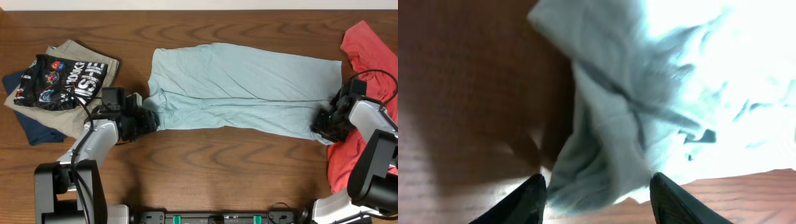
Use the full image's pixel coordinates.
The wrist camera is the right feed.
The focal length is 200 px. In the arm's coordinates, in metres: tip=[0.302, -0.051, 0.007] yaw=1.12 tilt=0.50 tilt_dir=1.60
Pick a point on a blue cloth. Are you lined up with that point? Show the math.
Blue cloth: at (603, 168)
Where the gripper would land: (588, 173)
Offset right in the picture ≈ 0.007 m
Offset up in the picture ≈ 0.002 m
Picture right, in the arm's axes = (cos(yaw), sin(yaw)) = (cos(1.12), sin(1.12)) = (0.436, 0.900)
Picture up, in the arm's axes = (-sin(yaw), cos(yaw)) = (-0.900, 0.436)
Move = offset right × picture right + offset up × picture up = 0.007 × (0.436, 0.900) + 0.002 × (-0.900, 0.436) = (0.001, 0.007) m
New position = tip + move = (0.302, -0.051) + (0.001, 0.007) = (0.303, -0.044) m
Distance to move = √(0.001² + 0.007²) = 0.007 m
Lined up (within 0.02 m)? 0.007 < 0.02, so yes
